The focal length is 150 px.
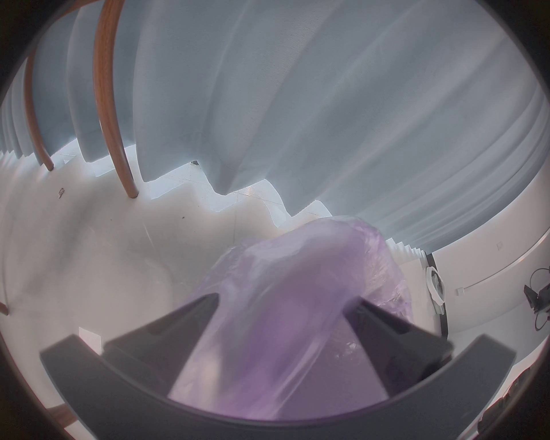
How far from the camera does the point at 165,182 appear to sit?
311 mm

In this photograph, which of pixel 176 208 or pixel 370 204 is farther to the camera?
pixel 370 204

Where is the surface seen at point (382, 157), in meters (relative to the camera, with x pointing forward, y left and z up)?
(0.365, -0.319, 0.191)

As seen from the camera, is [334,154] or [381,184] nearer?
[334,154]

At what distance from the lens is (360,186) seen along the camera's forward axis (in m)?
0.459

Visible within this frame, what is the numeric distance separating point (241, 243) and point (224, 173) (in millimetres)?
165

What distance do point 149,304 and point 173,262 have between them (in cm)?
9.3

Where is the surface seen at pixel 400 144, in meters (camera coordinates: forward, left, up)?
(0.313, -0.353, 0.219)

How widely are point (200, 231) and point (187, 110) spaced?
247mm

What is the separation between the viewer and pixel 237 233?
0.355 metres

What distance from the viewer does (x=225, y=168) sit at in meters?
0.278

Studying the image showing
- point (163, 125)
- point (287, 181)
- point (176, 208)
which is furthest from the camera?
point (287, 181)

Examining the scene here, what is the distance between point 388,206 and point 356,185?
8.30 inches

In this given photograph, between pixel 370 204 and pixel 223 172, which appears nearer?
pixel 223 172

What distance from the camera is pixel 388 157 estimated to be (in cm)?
35.6

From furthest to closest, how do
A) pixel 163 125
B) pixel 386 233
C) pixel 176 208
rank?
pixel 386 233 > pixel 176 208 > pixel 163 125

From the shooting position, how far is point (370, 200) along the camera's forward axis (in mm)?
477

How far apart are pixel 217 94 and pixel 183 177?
0.225 m

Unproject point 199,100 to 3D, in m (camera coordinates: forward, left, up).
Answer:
(0.203, 0.140, 0.220)

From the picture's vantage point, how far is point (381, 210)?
1.826 ft

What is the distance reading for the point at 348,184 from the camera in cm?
47.1

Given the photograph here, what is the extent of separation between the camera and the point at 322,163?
0.332 metres

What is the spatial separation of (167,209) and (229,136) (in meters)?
0.210
